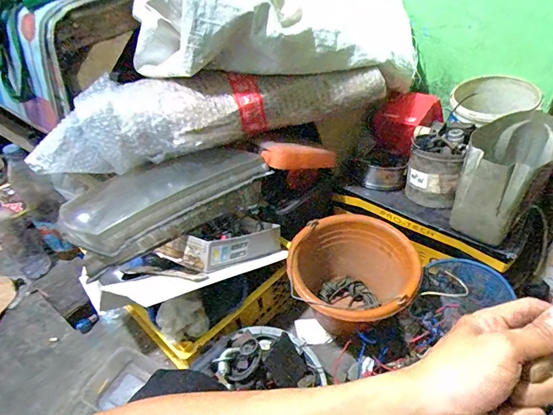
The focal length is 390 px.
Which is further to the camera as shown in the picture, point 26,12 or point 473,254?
point 473,254

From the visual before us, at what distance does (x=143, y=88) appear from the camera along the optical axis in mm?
685

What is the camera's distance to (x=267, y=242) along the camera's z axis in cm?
76.9

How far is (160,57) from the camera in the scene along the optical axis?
0.771 metres

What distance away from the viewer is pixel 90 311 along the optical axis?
32.81 inches

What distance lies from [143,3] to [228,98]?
0.218 metres

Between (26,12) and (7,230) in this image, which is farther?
(7,230)

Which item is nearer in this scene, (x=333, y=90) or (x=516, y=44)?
(x=333, y=90)

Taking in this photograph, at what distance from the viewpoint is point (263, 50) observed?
2.247ft

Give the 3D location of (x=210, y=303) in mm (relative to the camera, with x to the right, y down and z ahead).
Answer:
(-113, 165, 672)

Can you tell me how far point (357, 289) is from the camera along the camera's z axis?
2.751ft

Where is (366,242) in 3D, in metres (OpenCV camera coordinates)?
(0.200, 0.077, 0.859)

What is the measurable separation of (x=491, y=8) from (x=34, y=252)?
1.218 m

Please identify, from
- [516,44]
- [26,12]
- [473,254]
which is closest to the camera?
[26,12]

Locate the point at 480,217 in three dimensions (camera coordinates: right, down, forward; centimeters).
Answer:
(37.8, 1.8, 71.3)

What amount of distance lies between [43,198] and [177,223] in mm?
469

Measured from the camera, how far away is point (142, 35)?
2.405 ft

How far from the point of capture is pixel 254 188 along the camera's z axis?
761 mm

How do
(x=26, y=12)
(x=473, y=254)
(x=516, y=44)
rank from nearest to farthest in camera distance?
1. (x=26, y=12)
2. (x=473, y=254)
3. (x=516, y=44)

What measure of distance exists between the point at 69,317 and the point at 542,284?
1015 mm

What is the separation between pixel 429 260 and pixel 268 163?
41.3cm

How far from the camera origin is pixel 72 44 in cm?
65.6

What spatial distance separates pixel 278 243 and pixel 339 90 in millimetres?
329
